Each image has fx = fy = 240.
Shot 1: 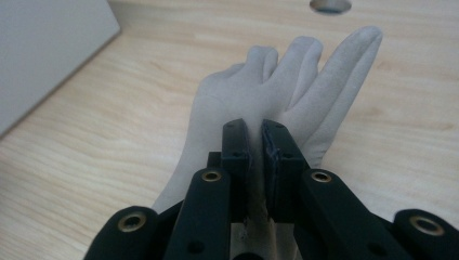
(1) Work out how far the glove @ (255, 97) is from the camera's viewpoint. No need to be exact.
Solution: The glove @ (255, 97) has a depth from the camera of 124mm.
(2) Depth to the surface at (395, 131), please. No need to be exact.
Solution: From where the picture was taken, the surface at (395, 131) is about 178mm away.
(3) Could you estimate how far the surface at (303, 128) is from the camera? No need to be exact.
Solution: The surface at (303, 128) appears at a camera distance of 122mm.
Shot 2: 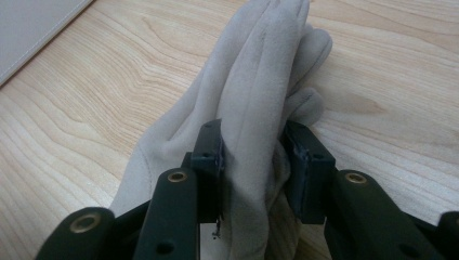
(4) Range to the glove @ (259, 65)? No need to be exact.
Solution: The glove @ (259, 65) sits 85mm from the camera.
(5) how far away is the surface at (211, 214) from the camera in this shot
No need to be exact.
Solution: Relative to the camera, the surface at (211, 214) sits at a depth of 77mm.
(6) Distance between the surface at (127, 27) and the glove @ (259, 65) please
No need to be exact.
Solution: Between the surface at (127, 27) and the glove @ (259, 65), the distance is 163mm.
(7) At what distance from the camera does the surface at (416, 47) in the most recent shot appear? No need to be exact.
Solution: The estimated depth of the surface at (416, 47) in the most recent shot from the camera is 128mm.
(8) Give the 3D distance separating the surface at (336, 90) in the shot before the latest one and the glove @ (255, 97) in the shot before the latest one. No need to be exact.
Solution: The vector from the surface at (336, 90) in the shot before the latest one to the glove @ (255, 97) in the shot before the latest one has a length of 43mm.
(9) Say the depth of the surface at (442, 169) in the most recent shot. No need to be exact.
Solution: The z-distance from the camera to the surface at (442, 169) in the most recent shot is 100mm.
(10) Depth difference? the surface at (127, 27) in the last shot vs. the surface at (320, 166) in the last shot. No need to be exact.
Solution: The distance from the camera to the surface at (127, 27) in the last shot minus the distance to the surface at (320, 166) in the last shot comes out to 128mm.
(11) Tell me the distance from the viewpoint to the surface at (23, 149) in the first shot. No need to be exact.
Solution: Relative to the camera, the surface at (23, 149) in the first shot sits at a depth of 200mm.
